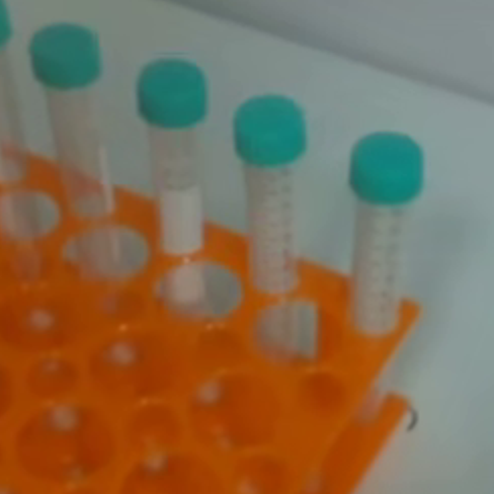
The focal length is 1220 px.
> With only rightward moves allowed in the camera's view, which of the teal cap at (171, 88) or the test tube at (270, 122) should be moved to close the gap between them?
A) the teal cap
B) the test tube
A)
> Turned a quarter turn counterclockwise, would the test tube sit above the teal cap at (171, 88) in the picture?
A) yes
B) no
A)
